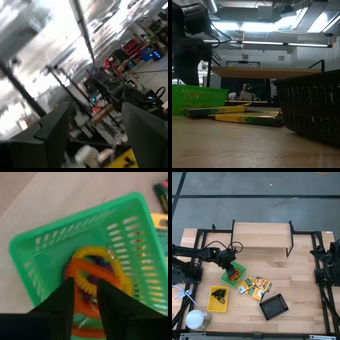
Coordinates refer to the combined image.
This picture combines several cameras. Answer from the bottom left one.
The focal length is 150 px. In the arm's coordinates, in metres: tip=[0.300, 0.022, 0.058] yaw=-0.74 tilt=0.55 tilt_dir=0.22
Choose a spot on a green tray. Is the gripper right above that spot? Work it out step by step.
Green tray: at (37, 251)
Where the gripper would land: (60, 280)
Offset right in the picture ≈ -0.028 m
Offset up in the picture ≈ 0.032 m
Picture right, in the arm's axes = (cos(yaw), sin(yaw)) = (cos(-0.74), sin(-0.74)) = (0.738, -0.674)
Picture up, in the arm's axes = (-sin(yaw), cos(yaw)) = (0.674, 0.738)
Move = offset right * picture right + offset up * picture up = -0.028 * (0.738, -0.674) + 0.032 * (0.674, 0.738) = (0.001, 0.042) m
New position = tip + move = (0.300, 0.022) + (0.001, 0.042) = (0.301, 0.064) m
Length of the move = sqrt(0.001^2 + 0.042^2) = 0.042 m
Lined up (within 0.02 m)? 0.042 >= 0.02, so no
